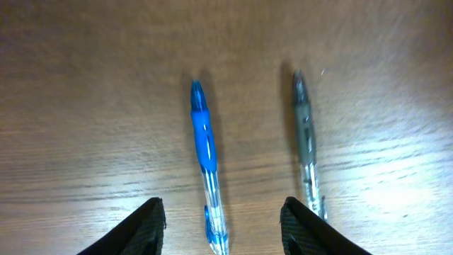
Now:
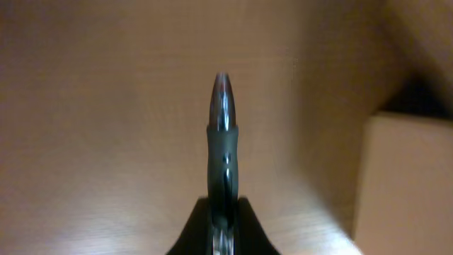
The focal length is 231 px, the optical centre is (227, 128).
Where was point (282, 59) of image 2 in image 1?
out of view
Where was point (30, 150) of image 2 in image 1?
[14, 34]
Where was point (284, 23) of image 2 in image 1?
out of view
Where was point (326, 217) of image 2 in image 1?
out of view
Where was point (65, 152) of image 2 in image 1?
[70, 36]
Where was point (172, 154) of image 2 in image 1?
[246, 33]
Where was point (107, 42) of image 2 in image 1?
out of view
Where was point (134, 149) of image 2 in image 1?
[183, 24]
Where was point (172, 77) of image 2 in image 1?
out of view
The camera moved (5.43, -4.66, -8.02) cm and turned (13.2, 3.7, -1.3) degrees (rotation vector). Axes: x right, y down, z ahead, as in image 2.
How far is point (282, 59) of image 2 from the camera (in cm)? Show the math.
Same point in image 1: out of view, so can't triangulate
Estimated depth ≈ 20.4 cm
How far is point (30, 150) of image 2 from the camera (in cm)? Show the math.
Same point in image 1: (14, 34)
Lens distortion: small
Corrected for the turn = (14, 34) rotated by (-13.2, -3.7, 1.3) degrees = (2, 83)
Shift in y = 83 - 150 = -67 px
Pixels from centre = 83 - 128 = -45 px
Depth = (focal length · move down - pixels from centre · move ahead) / shift = (231 · (-4.66) - (-45) · (-8.02)) / (-67) = (-1076.46 - 360.9) / (-67) = -1437.36 / (-67) = 21.5 cm
